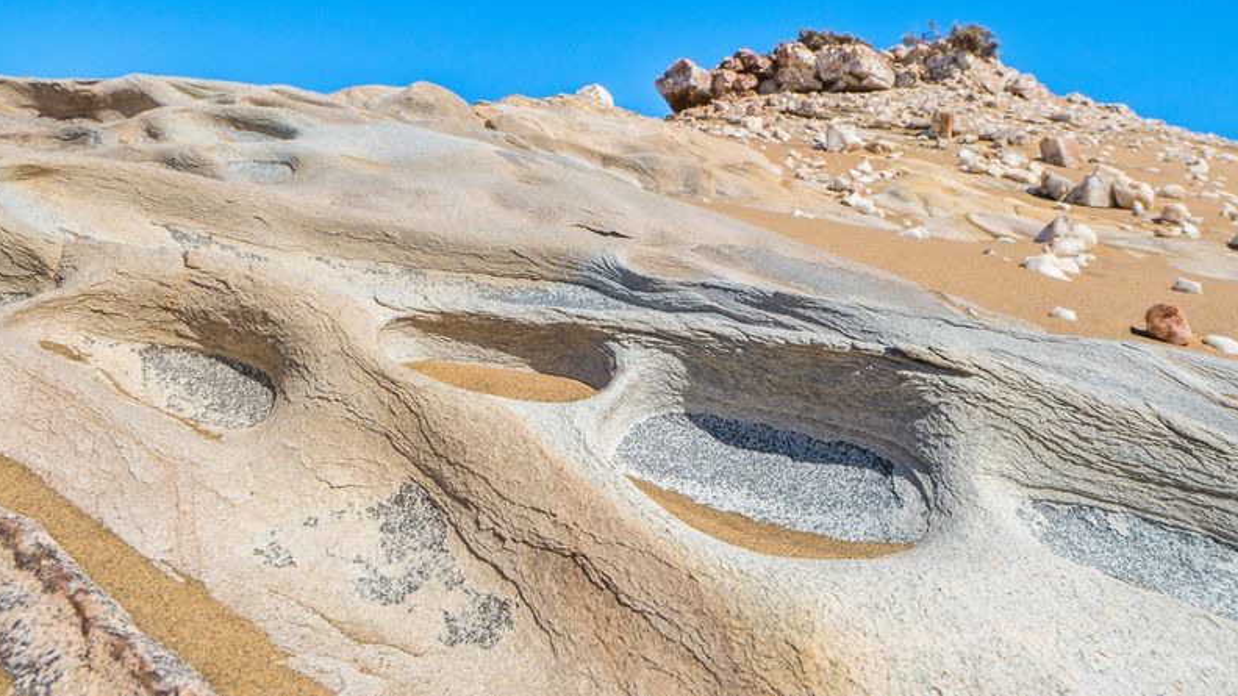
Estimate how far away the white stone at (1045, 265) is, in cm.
573.4
